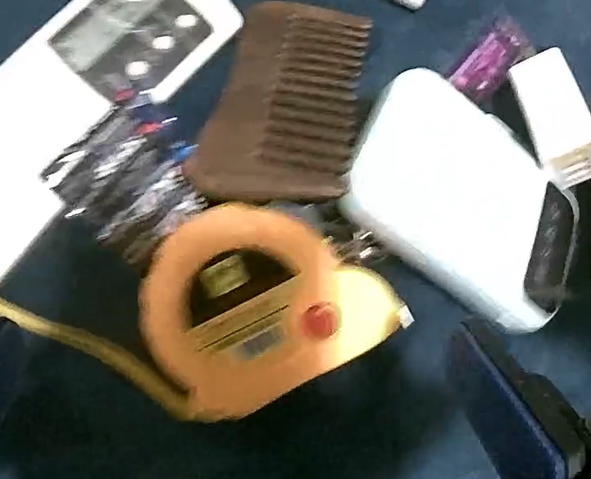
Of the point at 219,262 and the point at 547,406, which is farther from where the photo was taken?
the point at 219,262

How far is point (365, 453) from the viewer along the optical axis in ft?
0.61

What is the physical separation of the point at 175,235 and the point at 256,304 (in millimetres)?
35

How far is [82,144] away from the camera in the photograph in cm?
16.5

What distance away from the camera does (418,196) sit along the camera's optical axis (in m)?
0.17

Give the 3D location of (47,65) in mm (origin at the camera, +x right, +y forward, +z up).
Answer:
(-97, 173, 67)

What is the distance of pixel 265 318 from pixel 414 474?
9.6 centimetres

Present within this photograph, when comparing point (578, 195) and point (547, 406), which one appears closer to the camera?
point (547, 406)

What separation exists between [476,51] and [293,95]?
0.341 feet

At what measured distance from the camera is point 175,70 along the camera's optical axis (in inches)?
7.03

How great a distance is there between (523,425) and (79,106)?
172 millimetres

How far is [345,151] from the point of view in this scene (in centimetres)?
17.4

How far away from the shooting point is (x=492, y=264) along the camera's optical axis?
18.0 centimetres

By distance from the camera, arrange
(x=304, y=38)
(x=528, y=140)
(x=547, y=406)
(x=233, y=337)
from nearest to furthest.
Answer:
(x=547, y=406)
(x=233, y=337)
(x=304, y=38)
(x=528, y=140)

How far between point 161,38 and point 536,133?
0.16 m

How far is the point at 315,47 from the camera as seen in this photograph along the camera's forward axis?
0.19m

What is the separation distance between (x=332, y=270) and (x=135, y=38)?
0.11m

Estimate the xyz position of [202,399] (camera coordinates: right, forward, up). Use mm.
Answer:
(-30, 163, -55)

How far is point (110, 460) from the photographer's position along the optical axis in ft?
0.54

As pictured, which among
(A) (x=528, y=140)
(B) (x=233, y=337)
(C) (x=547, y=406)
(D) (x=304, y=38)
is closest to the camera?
(C) (x=547, y=406)

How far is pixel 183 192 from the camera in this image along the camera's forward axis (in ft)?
0.57

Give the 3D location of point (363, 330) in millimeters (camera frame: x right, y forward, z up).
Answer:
(23, 169, -31)

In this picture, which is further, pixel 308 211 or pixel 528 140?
pixel 528 140
